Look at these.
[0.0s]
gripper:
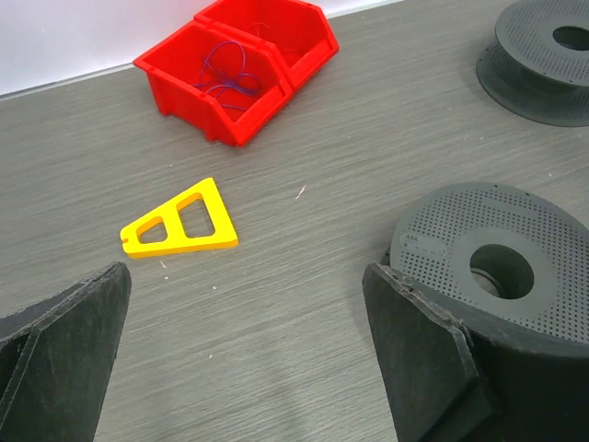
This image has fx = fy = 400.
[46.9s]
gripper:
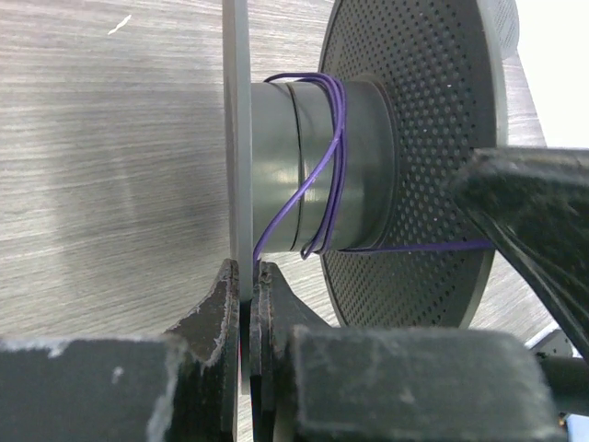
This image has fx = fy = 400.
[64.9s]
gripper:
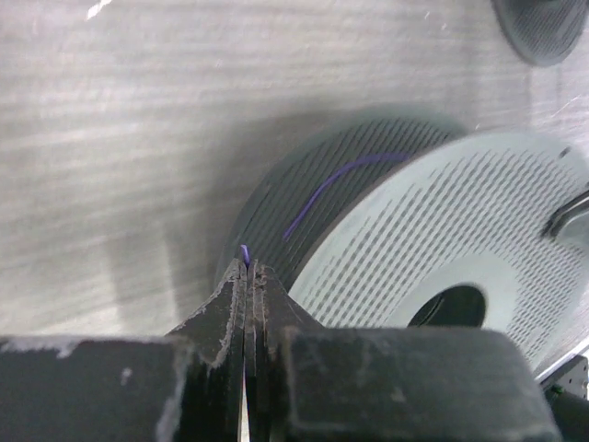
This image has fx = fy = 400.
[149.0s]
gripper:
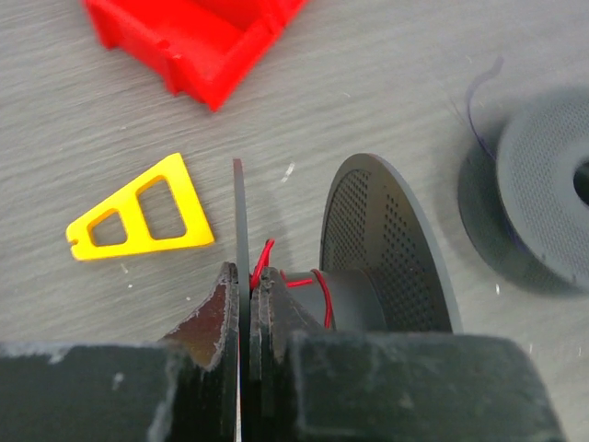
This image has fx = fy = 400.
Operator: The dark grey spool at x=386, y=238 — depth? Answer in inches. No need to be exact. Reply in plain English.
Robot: The camera is 7 inches from the dark grey spool at x=386, y=238.
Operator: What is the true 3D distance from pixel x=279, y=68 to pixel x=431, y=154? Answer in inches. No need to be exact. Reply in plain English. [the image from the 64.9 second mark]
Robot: They're about 5 inches apart.
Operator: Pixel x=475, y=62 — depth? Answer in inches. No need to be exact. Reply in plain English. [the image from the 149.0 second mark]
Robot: It's roughly 19 inches from the lens.
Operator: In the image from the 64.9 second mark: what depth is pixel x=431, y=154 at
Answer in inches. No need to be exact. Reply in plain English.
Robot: Somewhere near 6 inches.
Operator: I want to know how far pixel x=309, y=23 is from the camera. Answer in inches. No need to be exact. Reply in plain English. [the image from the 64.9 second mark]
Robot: 10 inches.
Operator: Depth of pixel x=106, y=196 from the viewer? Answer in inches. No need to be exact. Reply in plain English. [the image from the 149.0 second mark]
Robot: Somewhere near 15 inches.
